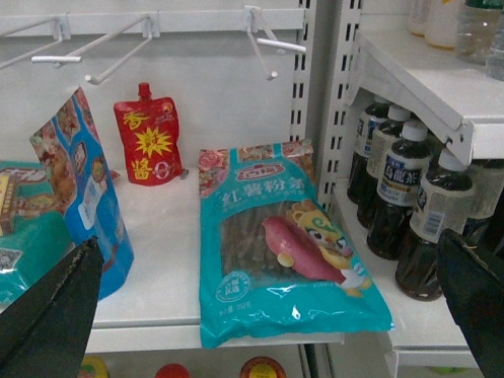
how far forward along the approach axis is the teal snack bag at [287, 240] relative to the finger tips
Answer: In the gripper's forward direction, the gap from the tips to the teal snack bag at [287, 240] measures 12.3 in.
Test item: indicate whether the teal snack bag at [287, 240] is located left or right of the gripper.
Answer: To reach the teal snack bag at [287, 240], the hand has to go right.
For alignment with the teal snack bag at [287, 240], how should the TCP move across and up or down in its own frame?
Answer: Aligning the claw with the teal snack bag at [287, 240] in the gripper frame takes 2.6 in right and 10.6 in down.
